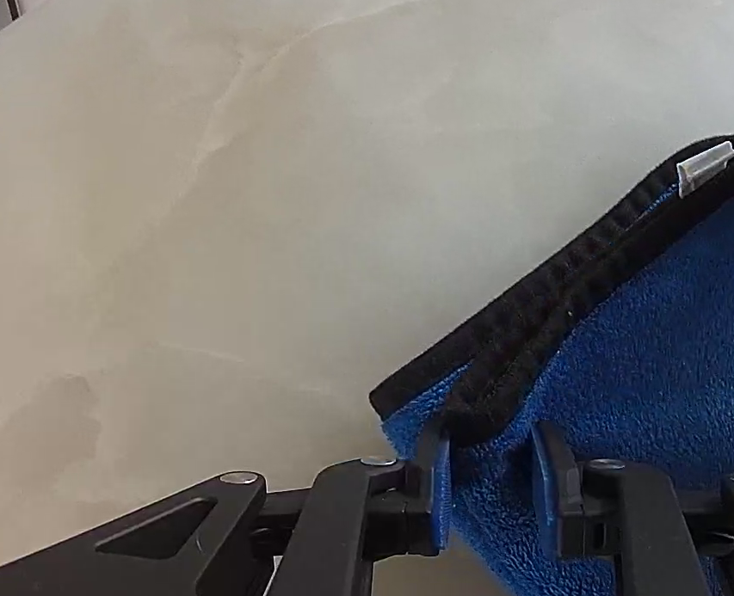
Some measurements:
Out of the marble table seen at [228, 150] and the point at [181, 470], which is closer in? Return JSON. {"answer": "point at [181, 470]"}
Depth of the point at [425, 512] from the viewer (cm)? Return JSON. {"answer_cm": 9.4}
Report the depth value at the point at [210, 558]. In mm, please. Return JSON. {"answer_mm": 75}
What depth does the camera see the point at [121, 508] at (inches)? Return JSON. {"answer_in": 7.2}
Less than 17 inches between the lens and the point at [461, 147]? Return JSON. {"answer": true}
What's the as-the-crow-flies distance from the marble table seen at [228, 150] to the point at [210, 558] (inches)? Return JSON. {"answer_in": 7.3}
